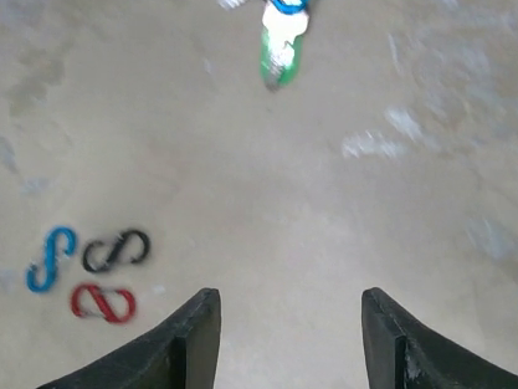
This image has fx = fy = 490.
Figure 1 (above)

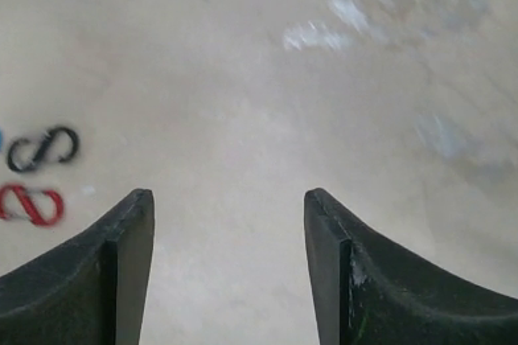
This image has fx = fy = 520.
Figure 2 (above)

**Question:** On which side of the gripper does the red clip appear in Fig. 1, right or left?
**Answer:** left

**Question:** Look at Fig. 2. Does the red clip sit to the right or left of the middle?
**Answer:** left

